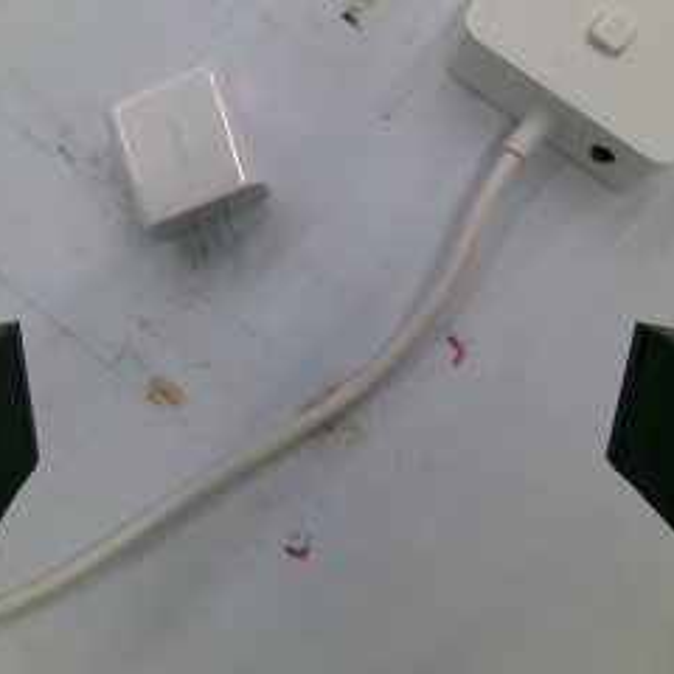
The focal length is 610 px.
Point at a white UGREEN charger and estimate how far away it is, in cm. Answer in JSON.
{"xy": [633, 65], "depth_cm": 19.9}
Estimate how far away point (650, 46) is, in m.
0.199
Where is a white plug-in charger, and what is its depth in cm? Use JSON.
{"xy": [195, 178], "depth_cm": 21.6}
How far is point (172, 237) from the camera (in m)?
0.244
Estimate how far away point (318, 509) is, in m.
0.233
